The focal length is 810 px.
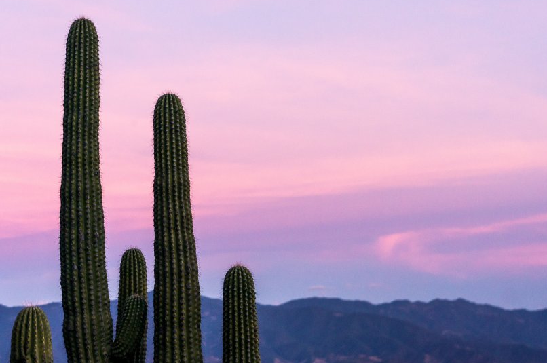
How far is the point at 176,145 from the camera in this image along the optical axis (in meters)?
14.2

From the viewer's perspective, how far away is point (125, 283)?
15959 millimetres

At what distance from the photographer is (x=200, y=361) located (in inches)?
550

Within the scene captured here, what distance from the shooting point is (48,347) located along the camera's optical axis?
40.0 feet

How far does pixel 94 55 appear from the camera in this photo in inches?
572

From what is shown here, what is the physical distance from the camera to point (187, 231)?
46.0 feet

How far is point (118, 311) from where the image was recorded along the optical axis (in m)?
15.3

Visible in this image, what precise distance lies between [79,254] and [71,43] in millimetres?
3817

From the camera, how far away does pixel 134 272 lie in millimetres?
16051

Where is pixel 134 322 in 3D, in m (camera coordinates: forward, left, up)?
(14.12, 2.43, -2.46)

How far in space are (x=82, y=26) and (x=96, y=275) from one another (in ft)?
14.8

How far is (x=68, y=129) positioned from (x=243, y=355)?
495 cm

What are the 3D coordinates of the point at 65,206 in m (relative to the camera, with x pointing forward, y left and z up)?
(13.83, 3.54, -0.43)

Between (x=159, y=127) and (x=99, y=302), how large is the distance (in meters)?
3.17

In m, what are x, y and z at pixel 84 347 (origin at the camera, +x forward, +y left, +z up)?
(13.65, 3.18, -2.80)

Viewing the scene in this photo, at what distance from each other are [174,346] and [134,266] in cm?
282

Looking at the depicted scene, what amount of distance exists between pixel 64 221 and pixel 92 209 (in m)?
0.50

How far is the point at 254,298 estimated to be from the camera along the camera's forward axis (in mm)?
14215
